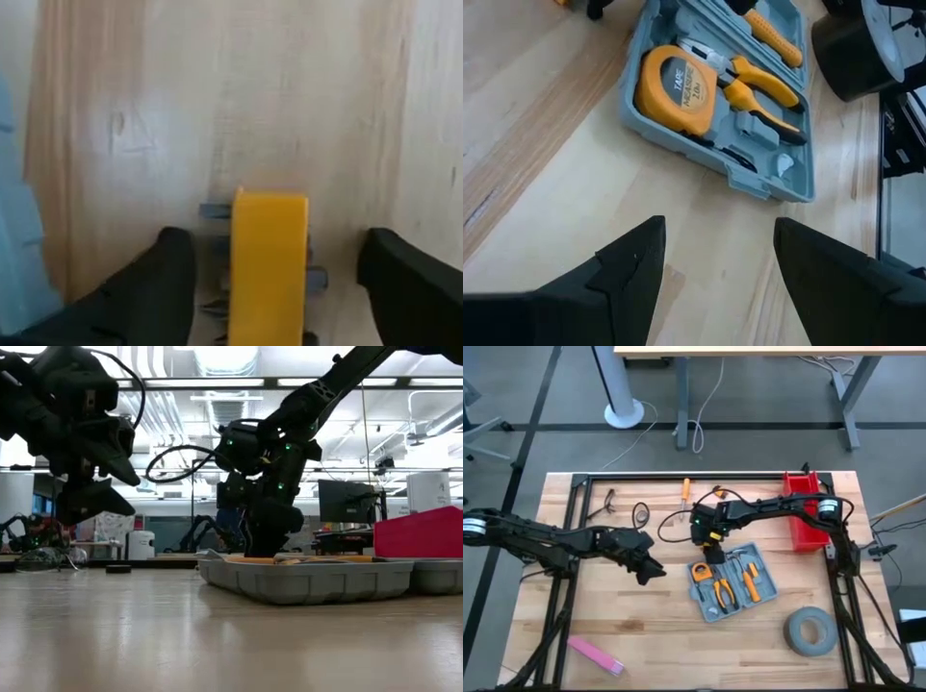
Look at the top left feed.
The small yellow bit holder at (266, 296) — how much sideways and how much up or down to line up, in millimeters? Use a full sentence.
Aiming the tool tip at the small yellow bit holder at (266, 296) without moving forward requires 8 mm to the left and 0 mm down.

